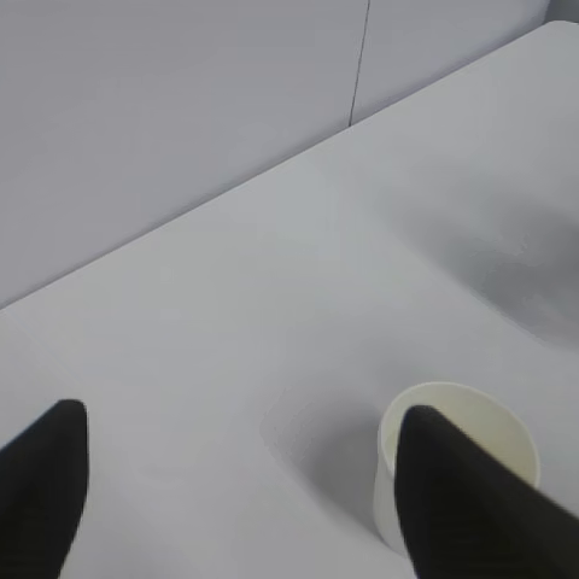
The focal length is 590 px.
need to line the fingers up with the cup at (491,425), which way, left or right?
right
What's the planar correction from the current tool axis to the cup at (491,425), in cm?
right 12.6 centimeters / down 11.3 centimeters
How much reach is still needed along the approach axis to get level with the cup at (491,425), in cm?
about 15.7 centimeters
